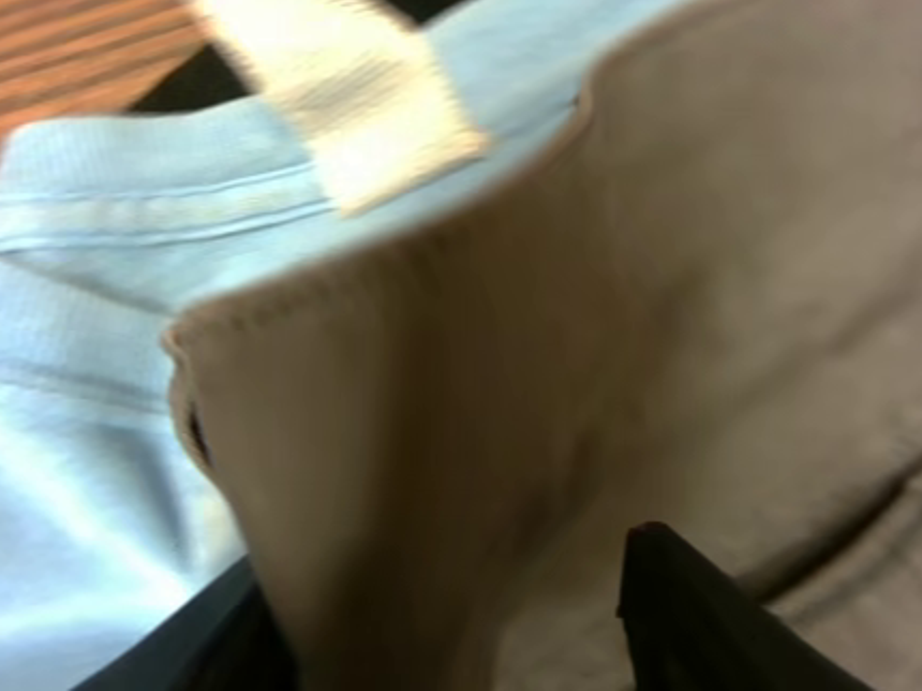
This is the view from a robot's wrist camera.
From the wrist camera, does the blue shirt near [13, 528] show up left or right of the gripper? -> The answer is left.
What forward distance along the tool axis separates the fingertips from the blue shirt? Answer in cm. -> Around 1.4 cm forward.
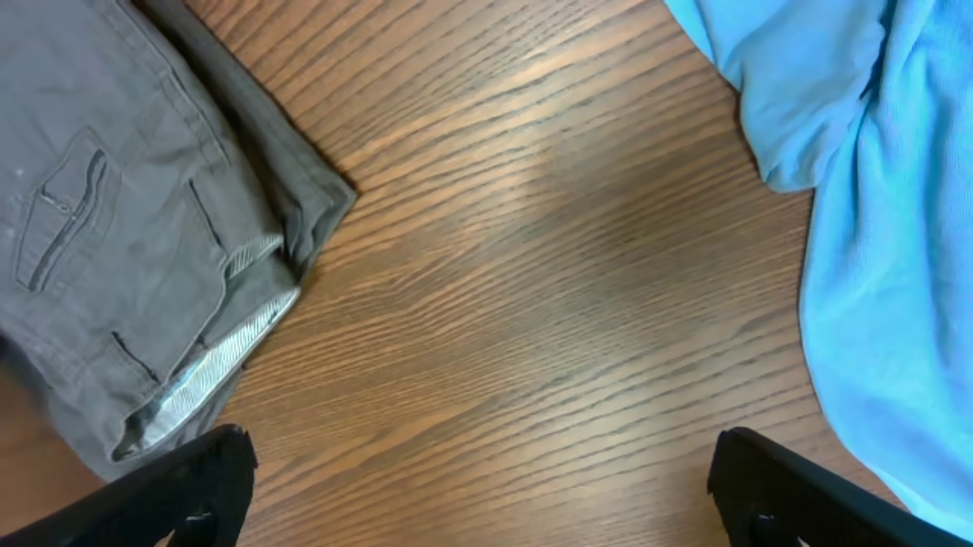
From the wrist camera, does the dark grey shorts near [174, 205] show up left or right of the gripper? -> The answer is left.
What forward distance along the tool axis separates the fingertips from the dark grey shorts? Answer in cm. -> Around 22.1 cm forward.
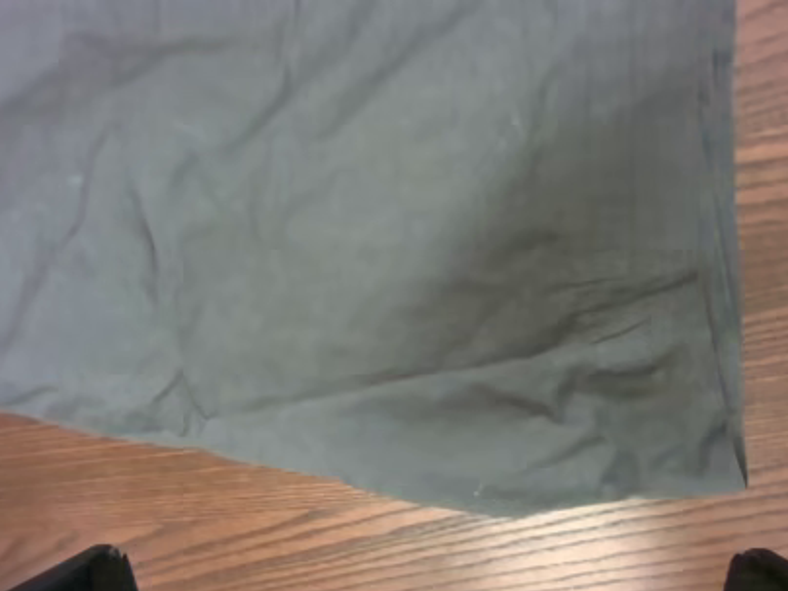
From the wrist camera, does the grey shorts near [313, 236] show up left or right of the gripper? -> The answer is left.
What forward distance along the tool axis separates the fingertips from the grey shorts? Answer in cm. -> Around 24.9 cm forward.
